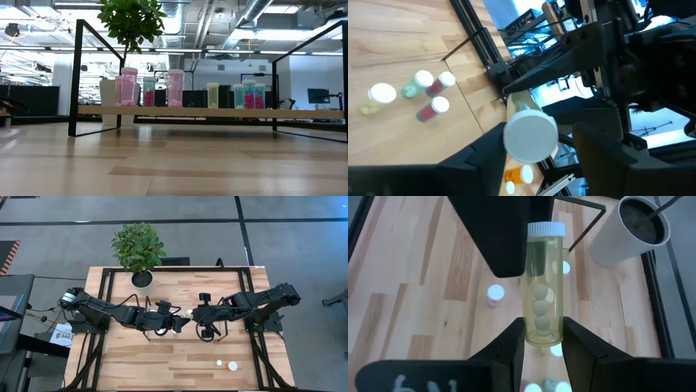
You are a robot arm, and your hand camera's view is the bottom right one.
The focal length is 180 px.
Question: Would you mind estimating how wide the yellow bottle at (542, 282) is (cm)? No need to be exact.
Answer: Looks like 2 centimeters.

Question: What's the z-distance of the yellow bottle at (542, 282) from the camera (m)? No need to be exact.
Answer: I'd say 0.09 meters.

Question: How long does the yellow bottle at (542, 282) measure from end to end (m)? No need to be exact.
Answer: 0.06 meters or so.

